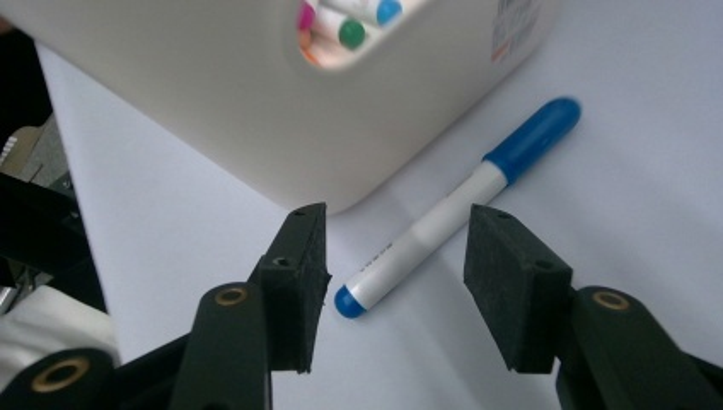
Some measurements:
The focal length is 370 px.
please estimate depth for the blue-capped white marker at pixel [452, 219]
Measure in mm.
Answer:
The blue-capped white marker at pixel [452, 219] sits about 158 millimeters away.
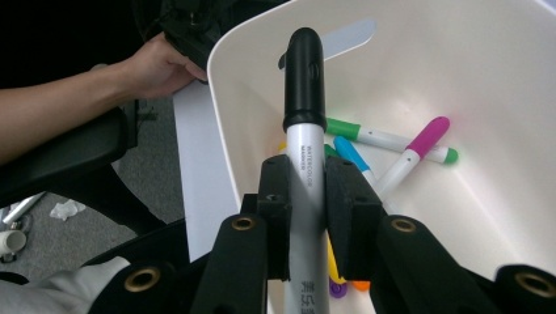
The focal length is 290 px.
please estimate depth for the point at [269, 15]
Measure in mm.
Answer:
The point at [269, 15] sits about 191 millimeters away.
